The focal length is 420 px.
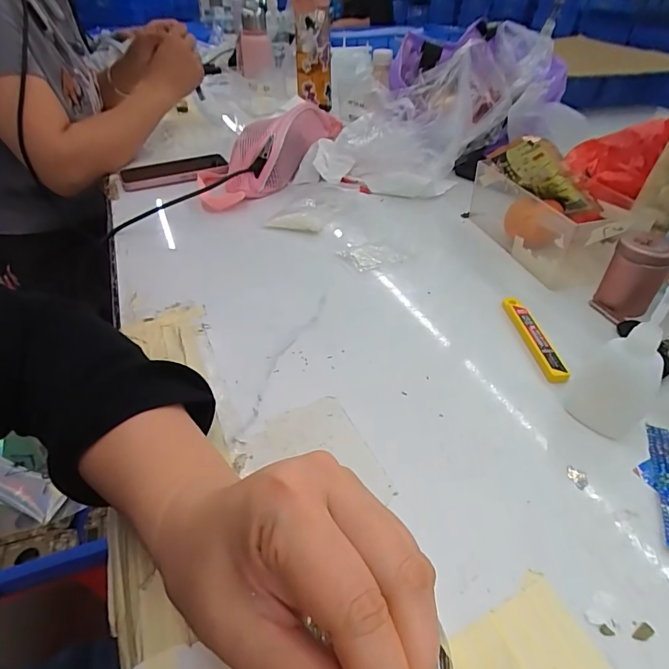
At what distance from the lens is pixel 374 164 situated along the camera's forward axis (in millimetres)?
629

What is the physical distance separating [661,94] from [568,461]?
3.688 ft

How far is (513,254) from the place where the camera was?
1.534 ft

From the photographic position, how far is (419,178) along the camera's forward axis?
22.95 inches

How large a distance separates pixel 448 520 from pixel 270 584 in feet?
0.482

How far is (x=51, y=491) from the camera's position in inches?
21.44

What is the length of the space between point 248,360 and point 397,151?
0.392 meters

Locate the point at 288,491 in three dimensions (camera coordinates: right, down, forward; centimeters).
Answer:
(-1.4, 5.0, 13.4)

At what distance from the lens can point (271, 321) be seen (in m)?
0.394

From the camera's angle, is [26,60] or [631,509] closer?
[631,509]

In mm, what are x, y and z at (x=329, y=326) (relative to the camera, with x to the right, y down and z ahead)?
(-5, -7, 384)

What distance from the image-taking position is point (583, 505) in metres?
0.255

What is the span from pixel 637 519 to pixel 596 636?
0.076m

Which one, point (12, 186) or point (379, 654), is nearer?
point (379, 654)

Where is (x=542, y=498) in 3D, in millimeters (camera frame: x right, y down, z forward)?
(127, 100, 258)

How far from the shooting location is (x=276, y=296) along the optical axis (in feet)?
1.387

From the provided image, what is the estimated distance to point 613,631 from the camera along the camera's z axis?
20.4 centimetres

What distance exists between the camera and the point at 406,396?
0.321 metres

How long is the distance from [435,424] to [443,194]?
1.338ft

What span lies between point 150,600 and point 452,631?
14.9 centimetres

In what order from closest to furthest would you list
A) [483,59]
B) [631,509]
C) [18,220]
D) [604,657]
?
[604,657]
[631,509]
[483,59]
[18,220]

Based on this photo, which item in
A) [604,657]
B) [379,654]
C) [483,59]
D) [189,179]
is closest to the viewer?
[379,654]

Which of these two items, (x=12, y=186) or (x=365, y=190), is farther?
(x=12, y=186)
